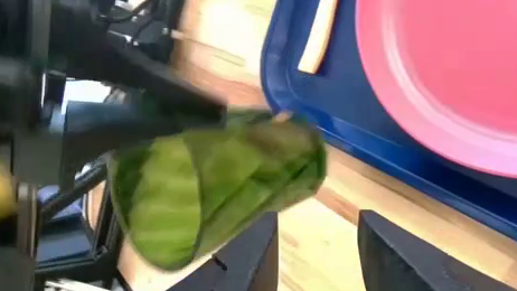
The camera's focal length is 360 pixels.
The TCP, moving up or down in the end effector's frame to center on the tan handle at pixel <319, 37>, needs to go 5 cm up.
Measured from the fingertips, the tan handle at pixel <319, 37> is 27 cm away.
